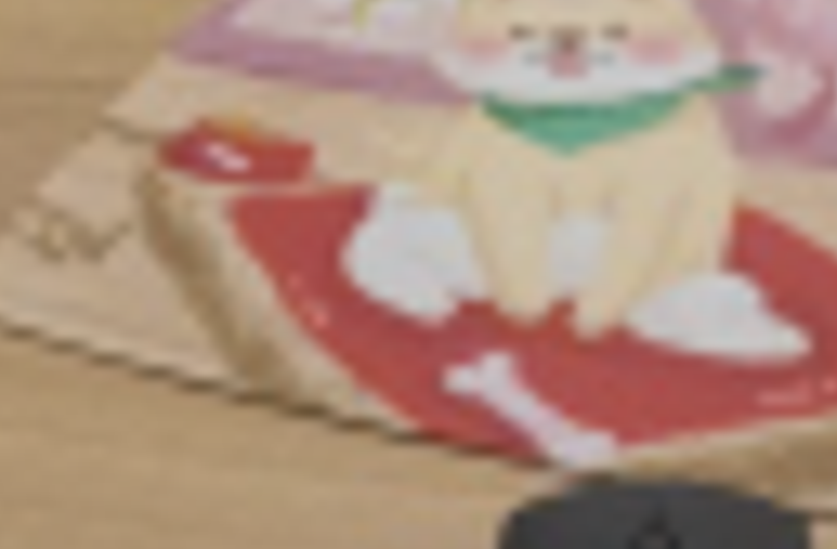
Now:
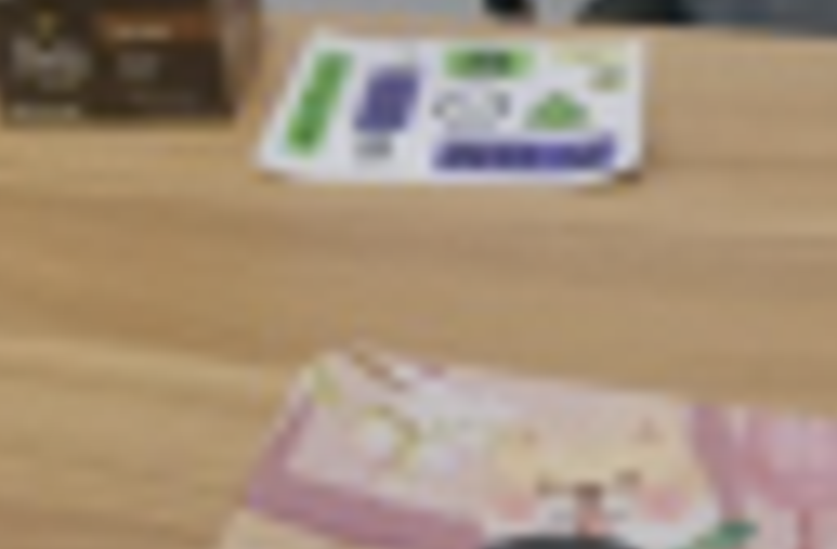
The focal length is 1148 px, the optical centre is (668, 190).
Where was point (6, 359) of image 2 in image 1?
out of view
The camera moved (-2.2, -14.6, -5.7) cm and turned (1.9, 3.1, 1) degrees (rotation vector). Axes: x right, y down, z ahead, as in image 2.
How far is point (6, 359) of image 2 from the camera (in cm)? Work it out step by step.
Same point in image 1: out of view, so can't triangulate
Estimated depth ~ 44.0 cm
